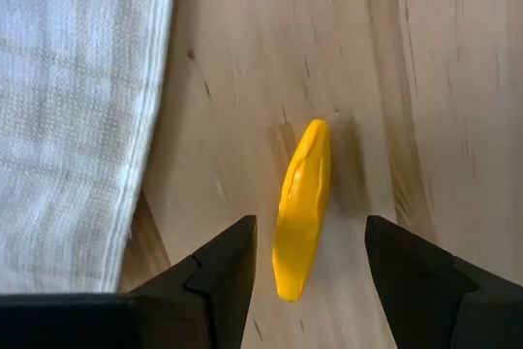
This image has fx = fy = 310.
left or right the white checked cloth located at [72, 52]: left
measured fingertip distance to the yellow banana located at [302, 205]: 13 mm
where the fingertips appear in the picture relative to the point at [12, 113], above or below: below
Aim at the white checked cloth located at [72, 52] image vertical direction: up
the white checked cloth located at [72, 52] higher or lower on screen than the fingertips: higher
